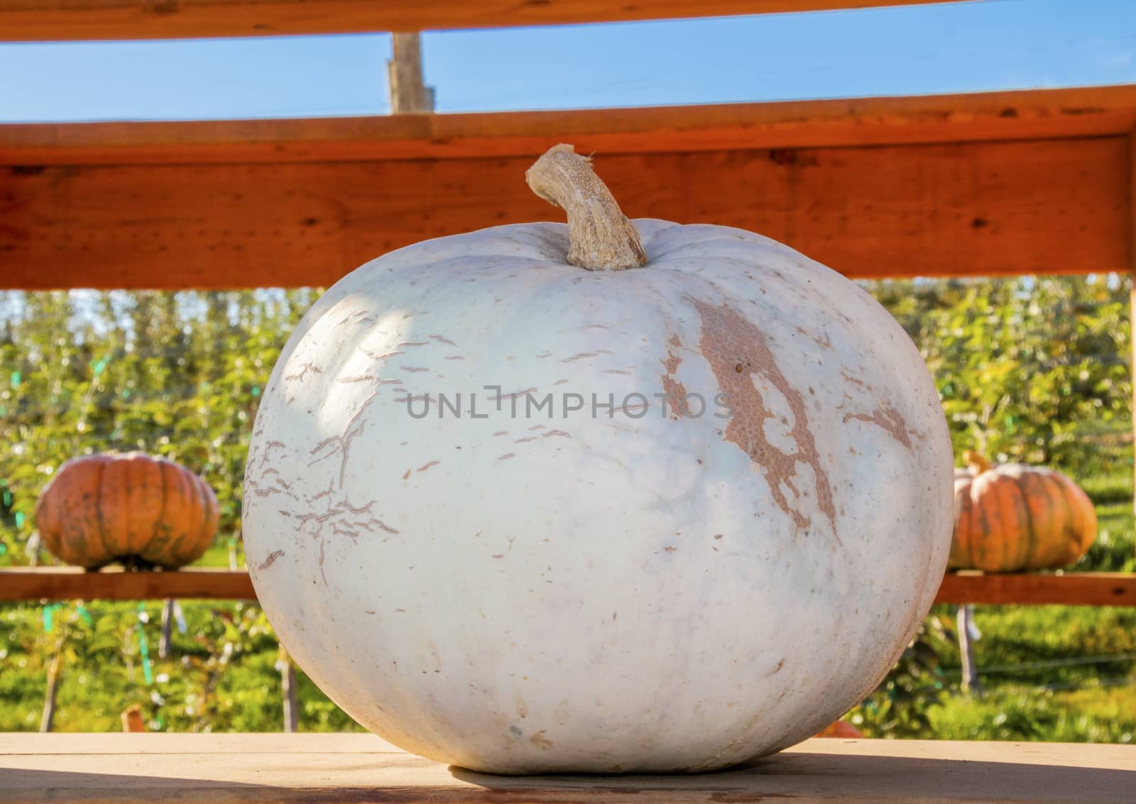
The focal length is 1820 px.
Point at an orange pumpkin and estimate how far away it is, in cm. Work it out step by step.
Position in the image: (126, 511)
Endpoints: (35, 509), (217, 515)
Size in pixels = sqrt((217 - 35)^2 + (515 - 509)^2) = 182 px
True size: about 38.2 cm
Depth = focal length * true size / size in pixels = 1820 * 38.2 / 182 = 382.0 cm
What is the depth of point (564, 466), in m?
1.851
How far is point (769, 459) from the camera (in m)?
1.888
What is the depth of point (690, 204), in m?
3.063
